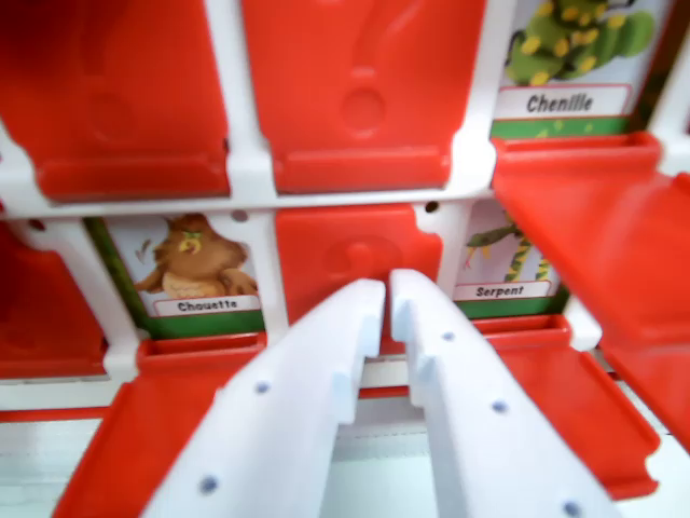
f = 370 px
distance camera to the spot at pixel (170, 231) - 68 mm
Euclidean distance the spot at pixel (18, 353) to the owl card at pixel (194, 270) - 38 mm
3D dist the caterpillar card at pixel (566, 65) to the spot at pixel (203, 243) - 67 mm
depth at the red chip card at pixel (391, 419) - Red chip card not found
the spot at pixel (38, 290) depth - 65 mm
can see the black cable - No
the board at pixel (250, 173) range from camera - 53 mm
